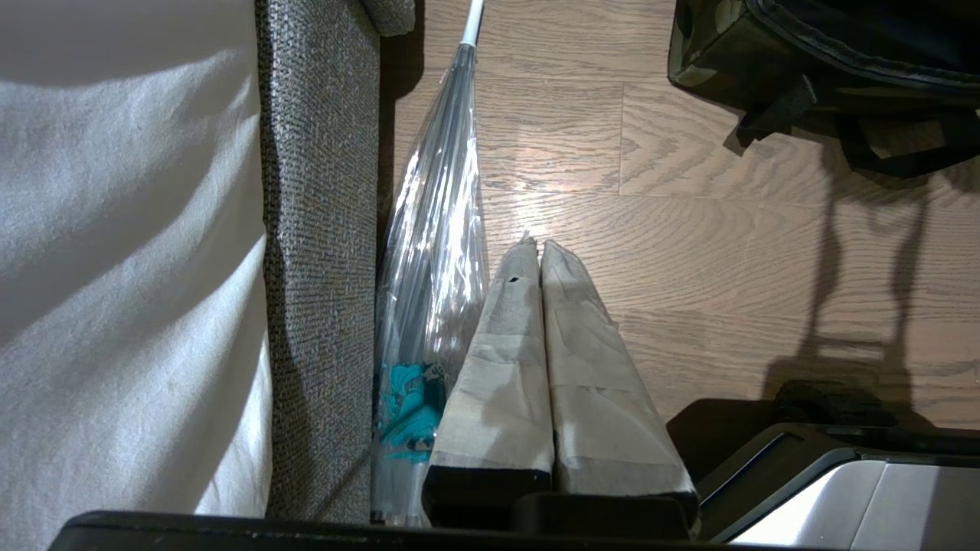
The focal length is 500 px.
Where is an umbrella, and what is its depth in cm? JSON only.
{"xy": [433, 265], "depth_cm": 53.1}
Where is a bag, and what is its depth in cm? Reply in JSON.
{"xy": [794, 60], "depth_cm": 45.0}
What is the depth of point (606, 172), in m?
0.583
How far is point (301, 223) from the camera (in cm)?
28.9
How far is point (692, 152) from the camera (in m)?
0.579
